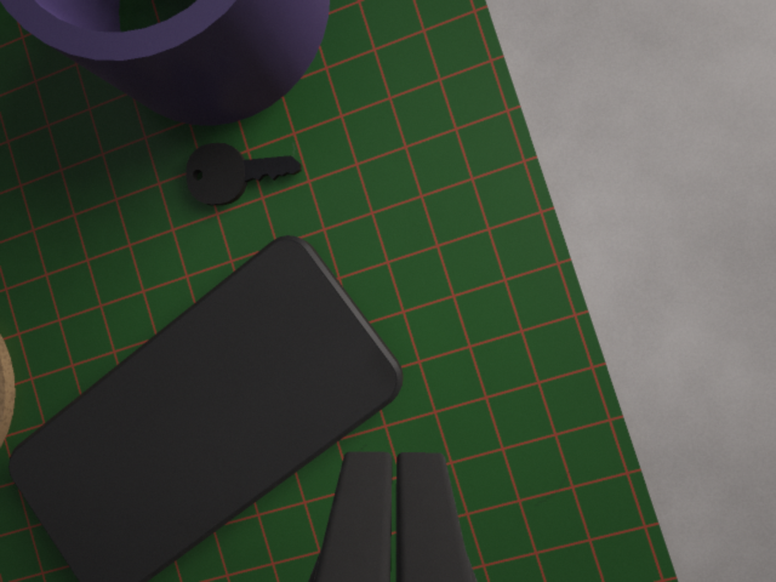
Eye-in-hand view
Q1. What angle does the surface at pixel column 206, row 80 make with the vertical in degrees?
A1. 0°

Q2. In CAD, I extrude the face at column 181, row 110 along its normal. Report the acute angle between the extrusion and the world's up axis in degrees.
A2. 90°

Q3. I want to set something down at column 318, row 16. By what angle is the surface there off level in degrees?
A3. 90°

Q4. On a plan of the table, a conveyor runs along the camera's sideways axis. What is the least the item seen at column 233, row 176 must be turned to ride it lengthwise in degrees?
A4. 3°

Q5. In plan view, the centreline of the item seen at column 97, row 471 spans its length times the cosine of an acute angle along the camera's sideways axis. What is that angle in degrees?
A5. 37°

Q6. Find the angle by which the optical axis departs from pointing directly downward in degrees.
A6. 7°

